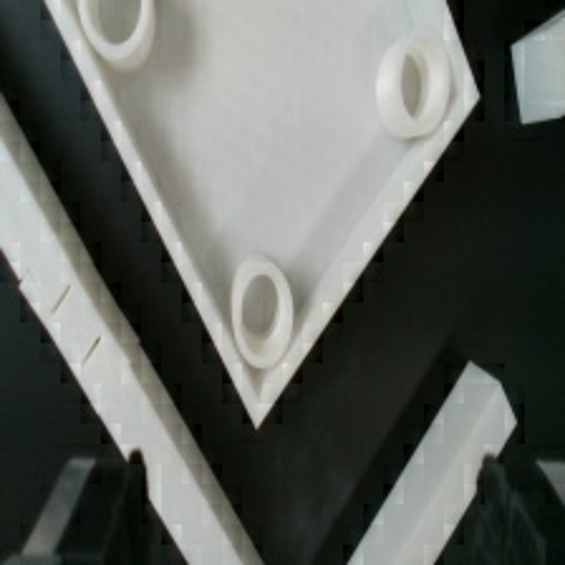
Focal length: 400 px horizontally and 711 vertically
1. Camera distance of the spot at pixel column 36, row 124? Answer in centimeters. Roughly is fine.
Roughly 21 centimetres.
2. In this picture, how far from the camera is the spot at pixel column 409, row 485? Answer in centimeters. Roughly is fine.
Roughly 25 centimetres.
3. In the actual world, the spot at pixel column 240, row 432 is how far from the spot at pixel column 541, row 372? Answer in centimeters. Roughly is fine.
Roughly 21 centimetres.
4. Tell me the distance between the spot at pixel column 8, row 94 and the spot at pixel column 409, row 485. Answer in centimeters. Roughly is fine.
Roughly 26 centimetres.
5. Using depth, how far is the spot at pixel column 311, row 233 from the spot at pixel column 36, row 124? Answer in centimeters. Roughly is fine.
Roughly 15 centimetres.
6. How far does the camera sit from the spot at pixel column 311, row 233? Answer in centimeters. Roughly is fine.
Roughly 24 centimetres.
7. is the spot at pixel column 8, row 94 more distant from the lens than the spot at pixel column 520, row 432
No.
